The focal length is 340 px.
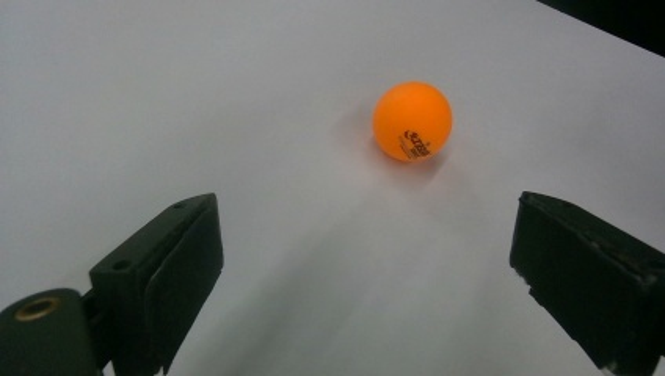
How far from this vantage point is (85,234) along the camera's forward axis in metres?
0.138

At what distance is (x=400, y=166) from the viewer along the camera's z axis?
18.4 cm

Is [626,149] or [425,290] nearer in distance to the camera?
[425,290]

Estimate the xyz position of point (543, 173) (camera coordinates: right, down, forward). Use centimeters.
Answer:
(12.3, -0.9, 19.7)

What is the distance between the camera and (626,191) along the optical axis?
0.653 ft

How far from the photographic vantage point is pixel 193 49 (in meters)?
0.214

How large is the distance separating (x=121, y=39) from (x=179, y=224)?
0.634 ft

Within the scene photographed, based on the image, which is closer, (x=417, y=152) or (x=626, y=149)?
(x=417, y=152)

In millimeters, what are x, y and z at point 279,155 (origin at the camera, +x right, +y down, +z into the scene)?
(-27, -17, 176)

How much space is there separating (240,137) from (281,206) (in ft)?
0.154

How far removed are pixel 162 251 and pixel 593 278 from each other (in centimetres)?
8.2

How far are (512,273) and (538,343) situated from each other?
0.100ft

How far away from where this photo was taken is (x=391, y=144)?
0.547ft

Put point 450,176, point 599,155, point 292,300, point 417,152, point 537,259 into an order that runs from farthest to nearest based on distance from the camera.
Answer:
point 599,155 → point 450,176 → point 417,152 → point 292,300 → point 537,259

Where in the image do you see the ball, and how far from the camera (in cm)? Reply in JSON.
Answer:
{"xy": [411, 119], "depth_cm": 15.8}

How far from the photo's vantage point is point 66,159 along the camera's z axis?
6.15 inches

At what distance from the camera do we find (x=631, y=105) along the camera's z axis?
25.0cm

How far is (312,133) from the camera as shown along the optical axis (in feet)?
0.617
